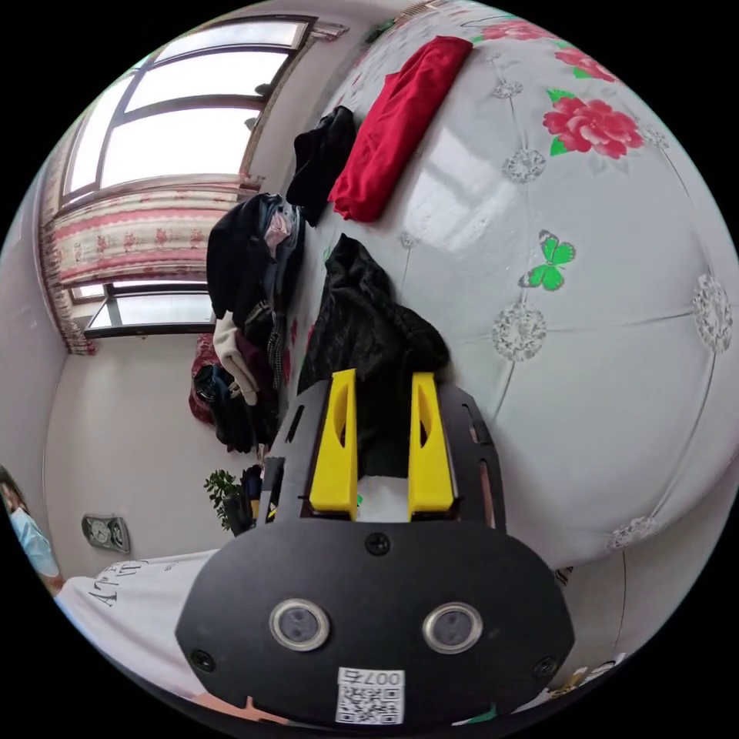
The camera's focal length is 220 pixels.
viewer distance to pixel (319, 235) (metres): 0.439
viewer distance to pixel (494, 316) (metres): 0.118
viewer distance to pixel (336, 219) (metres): 0.347
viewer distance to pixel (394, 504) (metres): 0.194
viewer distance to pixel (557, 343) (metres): 0.085
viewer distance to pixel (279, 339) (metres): 0.739
